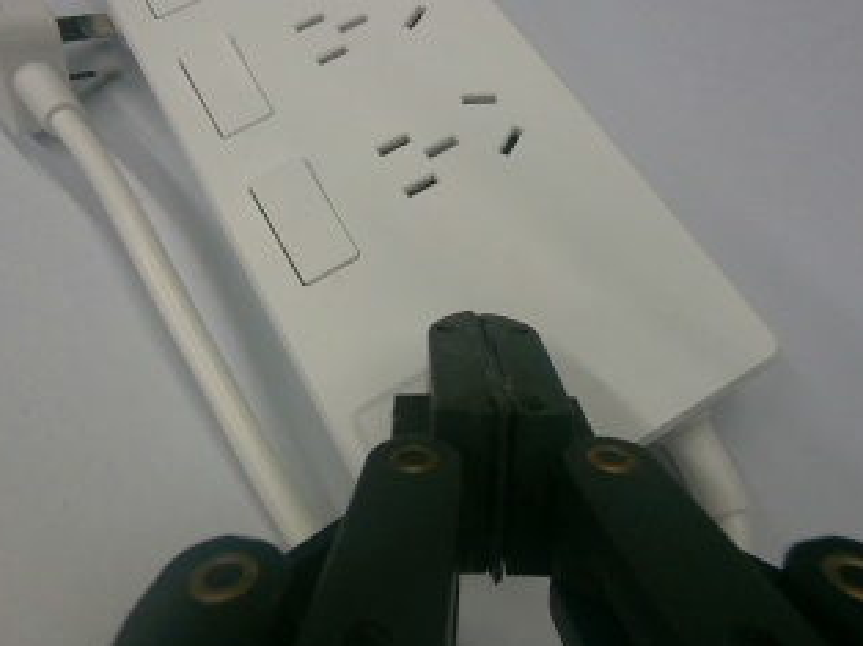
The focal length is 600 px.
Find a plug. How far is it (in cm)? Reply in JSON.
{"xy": [6, 34], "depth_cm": 14.0}
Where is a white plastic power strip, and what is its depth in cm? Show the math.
Pixel: (427, 193)
Edges: (252, 278), (593, 124)
Size in pixels = √((593 − 252)² + (278 − 124)²) = 374 px
True size ≈ 8.1 cm
Depth = focal length × true size / size in pixels = 600 × 8.1 / 374 = 13.0 cm
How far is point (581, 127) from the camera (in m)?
0.13
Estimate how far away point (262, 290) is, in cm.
12.2
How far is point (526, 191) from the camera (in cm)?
12.6
